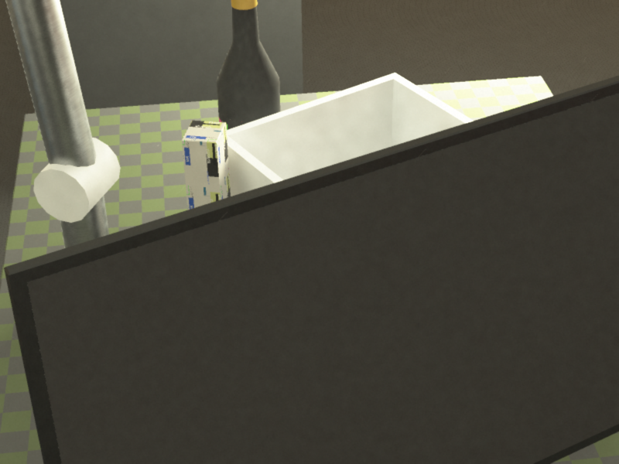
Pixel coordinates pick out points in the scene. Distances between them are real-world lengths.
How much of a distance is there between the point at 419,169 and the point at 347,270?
79 millimetres

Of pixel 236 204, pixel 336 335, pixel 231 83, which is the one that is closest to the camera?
pixel 236 204

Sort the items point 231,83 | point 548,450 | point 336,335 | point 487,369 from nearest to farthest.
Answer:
point 336,335, point 487,369, point 548,450, point 231,83

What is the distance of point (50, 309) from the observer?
2.142 ft

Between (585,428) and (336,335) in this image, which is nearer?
(336,335)

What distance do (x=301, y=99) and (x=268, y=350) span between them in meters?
1.043

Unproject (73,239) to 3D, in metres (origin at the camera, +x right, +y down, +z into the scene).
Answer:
(-0.260, 0.008, 1.294)

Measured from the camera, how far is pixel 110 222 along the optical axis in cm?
150.1

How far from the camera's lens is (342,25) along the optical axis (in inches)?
132.87

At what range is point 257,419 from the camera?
2.573 ft

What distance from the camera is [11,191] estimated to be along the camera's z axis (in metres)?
2.680

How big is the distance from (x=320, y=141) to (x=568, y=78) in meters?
1.816

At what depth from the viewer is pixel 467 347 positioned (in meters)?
0.860

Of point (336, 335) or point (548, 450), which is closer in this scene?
point (336, 335)

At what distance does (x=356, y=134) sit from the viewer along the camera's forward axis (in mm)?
1457

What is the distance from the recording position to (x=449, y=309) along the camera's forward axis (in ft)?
2.713

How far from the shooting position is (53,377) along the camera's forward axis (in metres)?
0.678

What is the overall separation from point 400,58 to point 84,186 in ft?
6.793

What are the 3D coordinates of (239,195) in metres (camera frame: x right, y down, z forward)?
(-0.041, -0.021, 0.687)

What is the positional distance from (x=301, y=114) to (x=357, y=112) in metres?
0.087

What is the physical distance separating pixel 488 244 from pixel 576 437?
0.881 feet

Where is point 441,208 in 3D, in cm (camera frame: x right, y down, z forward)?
(8.6, -1.5, 77.1)
